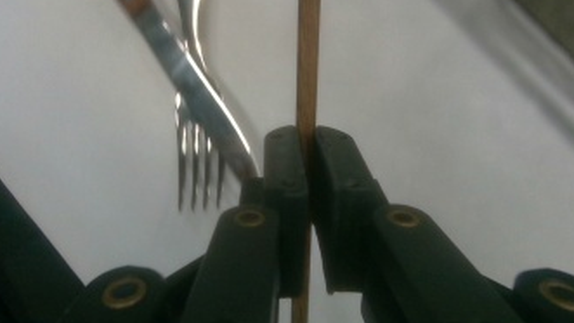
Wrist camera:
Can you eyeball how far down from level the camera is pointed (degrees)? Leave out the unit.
88
